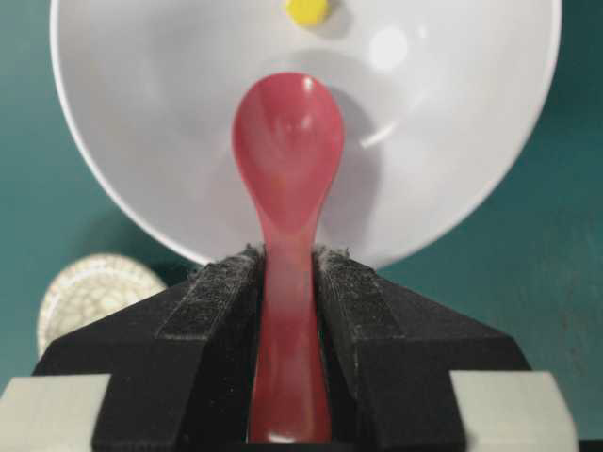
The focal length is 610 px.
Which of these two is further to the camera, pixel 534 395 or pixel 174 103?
pixel 174 103

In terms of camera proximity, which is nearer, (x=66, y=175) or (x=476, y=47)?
(x=476, y=47)

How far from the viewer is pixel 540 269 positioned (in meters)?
0.24

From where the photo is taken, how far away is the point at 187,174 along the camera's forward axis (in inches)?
8.58

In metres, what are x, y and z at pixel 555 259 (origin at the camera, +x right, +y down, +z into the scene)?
(0.101, 0.010, 0.240)

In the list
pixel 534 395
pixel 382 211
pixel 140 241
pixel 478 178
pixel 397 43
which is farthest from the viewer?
pixel 140 241

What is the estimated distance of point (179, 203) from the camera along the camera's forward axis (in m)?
0.21

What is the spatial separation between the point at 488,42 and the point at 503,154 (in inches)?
1.73

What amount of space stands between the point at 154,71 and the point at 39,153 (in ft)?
0.27

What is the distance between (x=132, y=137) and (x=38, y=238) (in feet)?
0.32

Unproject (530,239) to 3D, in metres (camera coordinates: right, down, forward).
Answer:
(0.092, 0.002, 0.241)

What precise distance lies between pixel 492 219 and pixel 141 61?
0.15 meters

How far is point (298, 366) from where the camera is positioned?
144mm

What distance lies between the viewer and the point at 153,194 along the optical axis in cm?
20.3

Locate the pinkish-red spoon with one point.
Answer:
(286, 141)

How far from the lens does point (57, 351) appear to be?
0.282ft

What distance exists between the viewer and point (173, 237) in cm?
19.4

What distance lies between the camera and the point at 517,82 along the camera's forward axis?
18.1 centimetres
